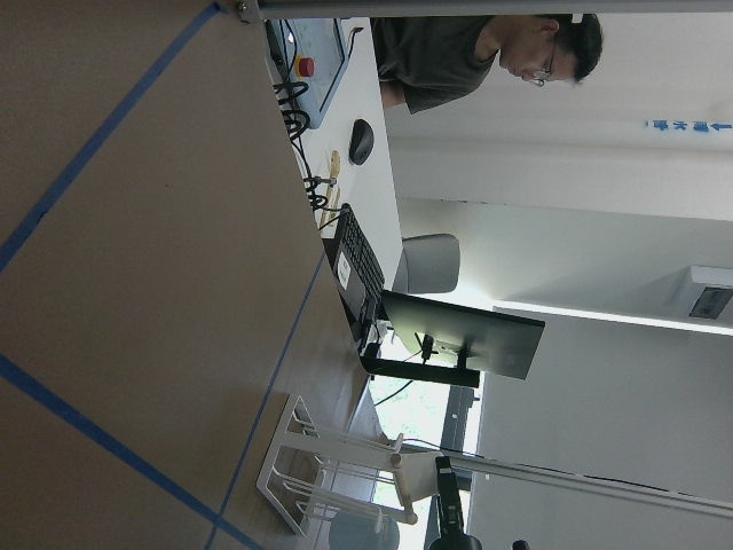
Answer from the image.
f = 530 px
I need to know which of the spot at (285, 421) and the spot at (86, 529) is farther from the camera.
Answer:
spot at (285, 421)
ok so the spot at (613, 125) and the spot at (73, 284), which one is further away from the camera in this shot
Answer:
spot at (613, 125)
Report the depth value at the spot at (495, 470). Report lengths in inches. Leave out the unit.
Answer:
52.1
